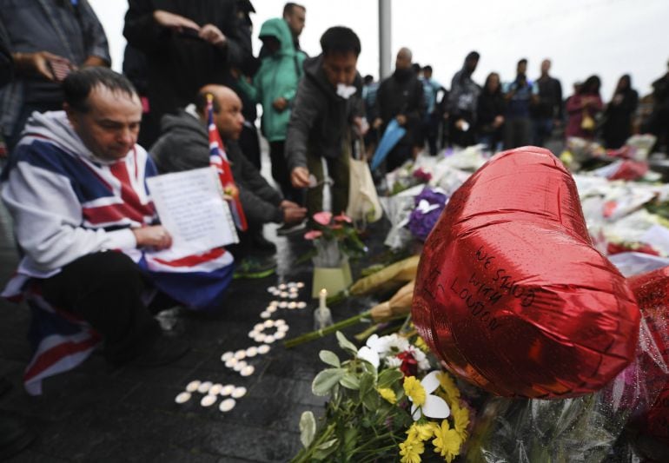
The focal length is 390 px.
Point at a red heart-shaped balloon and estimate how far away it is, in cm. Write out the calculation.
Location: (523, 286)
Edges: (478, 171), (566, 395)
Apparent span = sqrt((566 - 478)^2 + (395 - 171)^2) = 241 px
Physical span: about 35.1 cm
Depth = focal length * physical span / apparent span = 390 * 35.1 / 241 = 56.8 cm
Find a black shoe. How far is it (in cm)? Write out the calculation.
Location: (162, 352)
Edges: (131, 363), (188, 342)
Apparent span = sqrt((188 - 131)^2 + (363 - 342)^2) = 61 px
Physical span: about 24.8 cm
Depth = focal length * physical span / apparent span = 390 * 24.8 / 61 = 158.6 cm
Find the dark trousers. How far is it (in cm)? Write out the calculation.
Location: (109, 301)
Edges: (67, 265), (154, 340)
Apparent span = sqrt((154 - 67)^2 + (340 - 265)^2) = 115 px
Physical span: about 43.1 cm
Depth = focal length * physical span / apparent span = 390 * 43.1 / 115 = 146.2 cm
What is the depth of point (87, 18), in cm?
196.8
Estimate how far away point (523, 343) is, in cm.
53.5
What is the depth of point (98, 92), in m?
1.38
